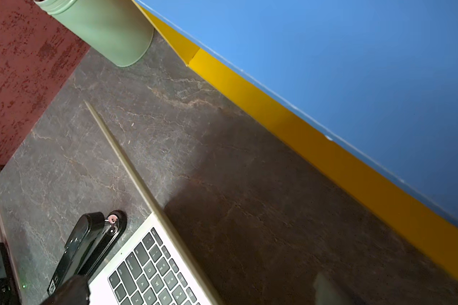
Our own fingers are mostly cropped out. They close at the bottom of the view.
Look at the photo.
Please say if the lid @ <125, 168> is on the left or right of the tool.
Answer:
left
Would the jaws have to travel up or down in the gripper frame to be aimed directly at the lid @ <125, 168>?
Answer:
down
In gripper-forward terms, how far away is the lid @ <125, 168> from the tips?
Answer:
11.1 in
